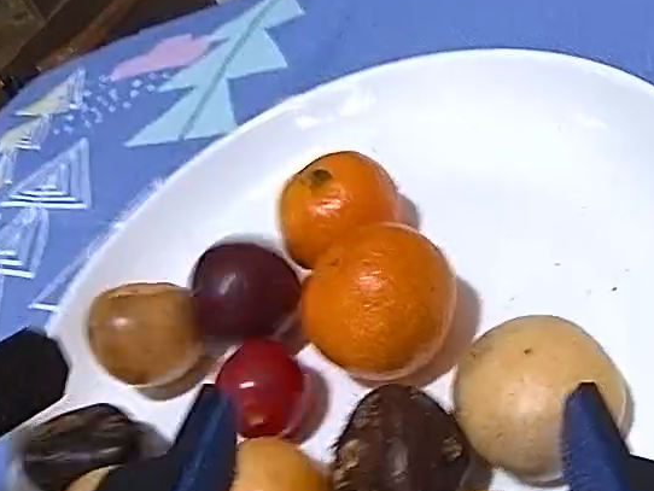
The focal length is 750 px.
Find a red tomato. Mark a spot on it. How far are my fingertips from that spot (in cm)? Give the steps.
Where the fingertips would meet: at (409, 417), depth ≈ 12.9 cm
Red tomato: at (261, 378), depth ≈ 21.4 cm
Forward = object depth − fingertip depth = 21.4 − 12.9 = 8.5 cm
Right of the fingertips ≈ -4.3 cm
Down from the fingertips ≈ 1.2 cm
Total distance = √(forward² + right² + down²) = √(8.5² + (-4.3)² + 1.2²) = 9.6 cm
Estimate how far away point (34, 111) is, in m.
0.561
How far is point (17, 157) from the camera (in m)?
0.501
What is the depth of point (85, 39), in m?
0.975
